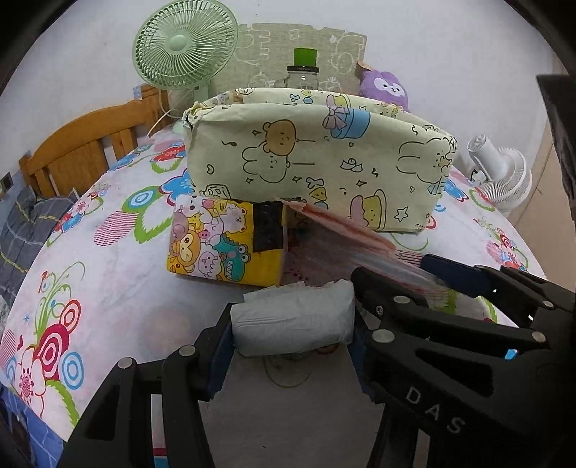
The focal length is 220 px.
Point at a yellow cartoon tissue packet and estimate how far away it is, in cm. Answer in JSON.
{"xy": [225, 239], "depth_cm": 12.4}
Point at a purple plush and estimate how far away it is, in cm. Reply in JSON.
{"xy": [377, 85], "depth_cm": 41.0}
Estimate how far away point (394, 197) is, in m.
0.152
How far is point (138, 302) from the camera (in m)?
0.123
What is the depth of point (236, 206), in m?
0.124
